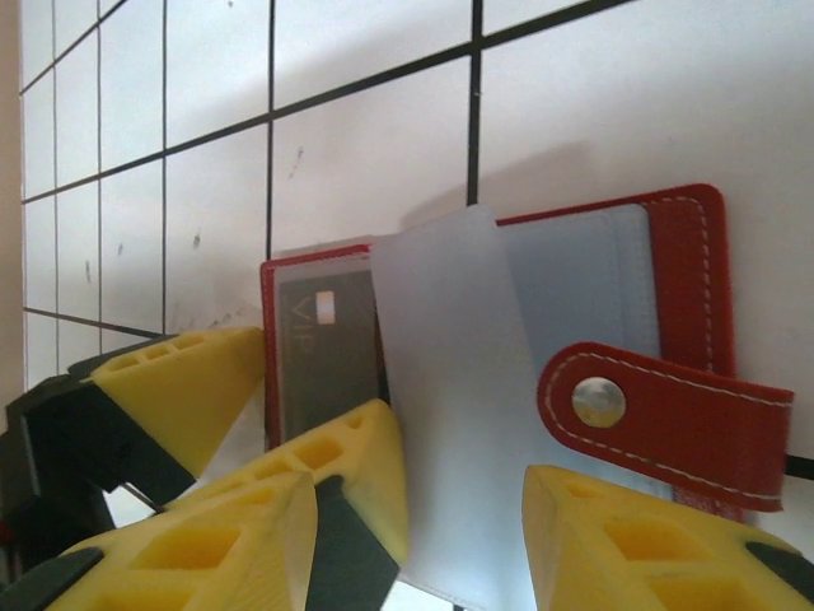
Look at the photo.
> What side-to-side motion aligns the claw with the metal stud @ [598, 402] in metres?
0.039m right.
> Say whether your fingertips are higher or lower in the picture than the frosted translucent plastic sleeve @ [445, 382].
Lower.
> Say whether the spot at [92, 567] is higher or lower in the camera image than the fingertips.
Lower.
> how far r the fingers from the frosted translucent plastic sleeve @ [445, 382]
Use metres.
0.043m.
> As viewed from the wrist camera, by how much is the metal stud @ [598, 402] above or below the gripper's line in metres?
0.007m up.
